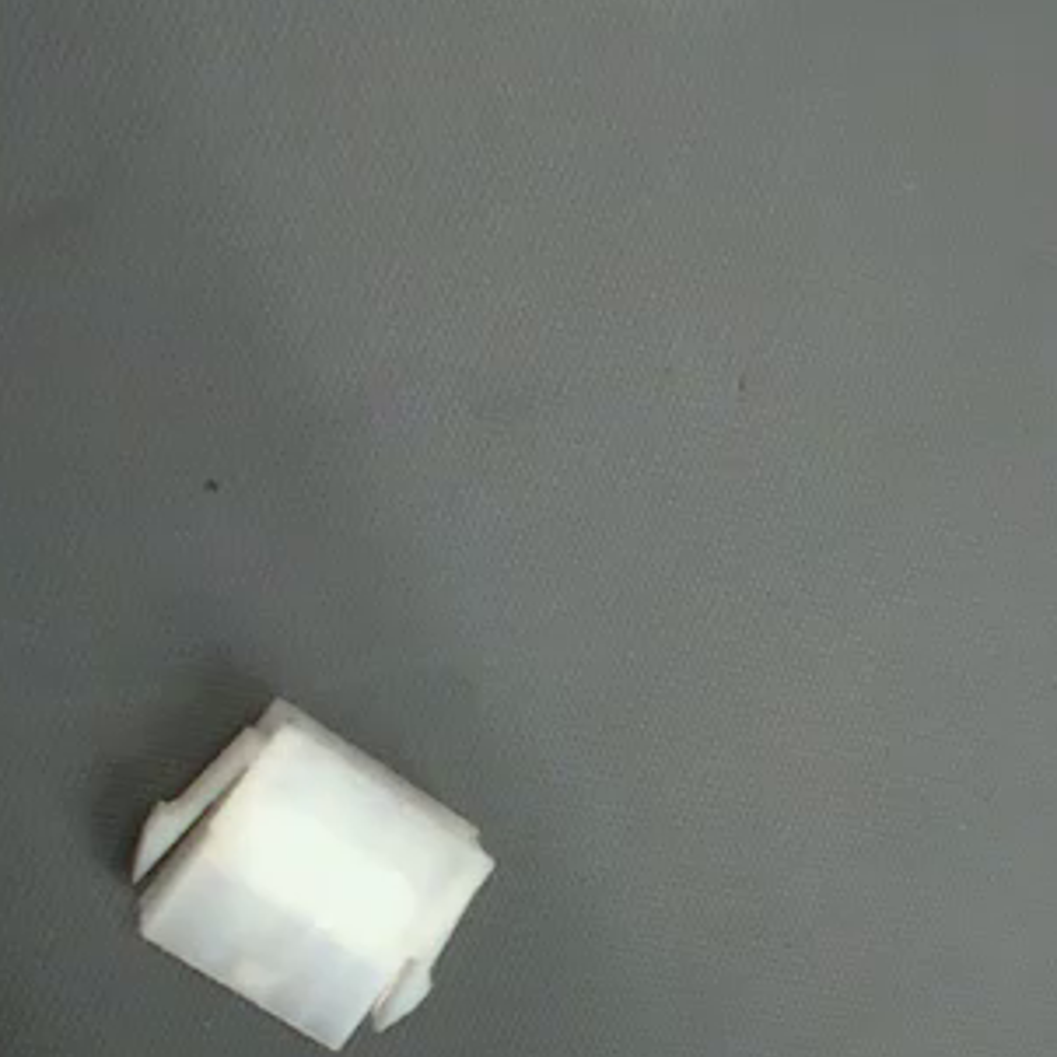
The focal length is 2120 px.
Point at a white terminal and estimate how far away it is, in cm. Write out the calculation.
Pixel: (306, 876)
Endpoints: (178, 796), (431, 959)
Span in the image = √((431 - 178)² + (959 - 796)²) = 301 px
Real span ≈ 2.8 cm
Depth = focal length × real span / span in the image = 2120 × 2.8 / 301 = 19.7 cm
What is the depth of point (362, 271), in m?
0.197
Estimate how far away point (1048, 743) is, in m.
0.226
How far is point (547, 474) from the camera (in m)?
0.205
